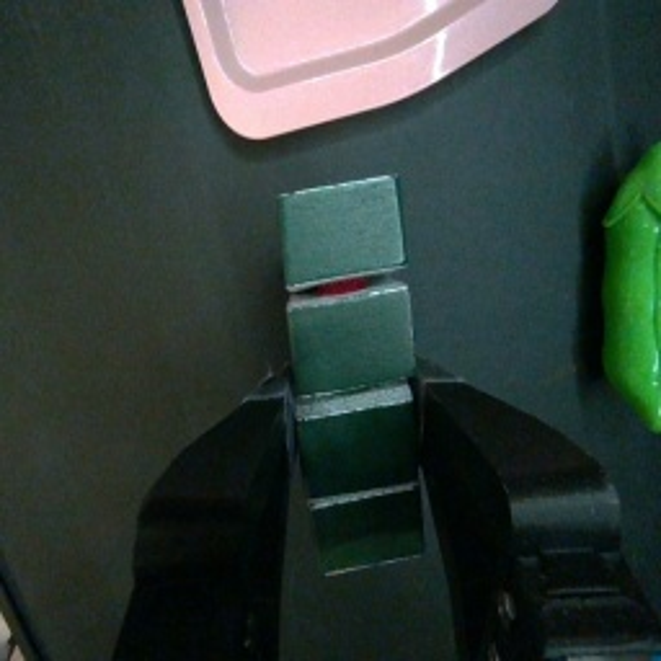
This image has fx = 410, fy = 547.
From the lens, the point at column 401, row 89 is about 6.5 inches away.
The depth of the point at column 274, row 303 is 7.0 inches.
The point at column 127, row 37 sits 6.2 inches from the camera.
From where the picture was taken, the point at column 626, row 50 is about 7.0 inches away.
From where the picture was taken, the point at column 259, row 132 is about 6.4 inches away.
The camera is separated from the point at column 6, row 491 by 6.9 inches.
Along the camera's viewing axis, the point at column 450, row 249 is 7.2 inches out.
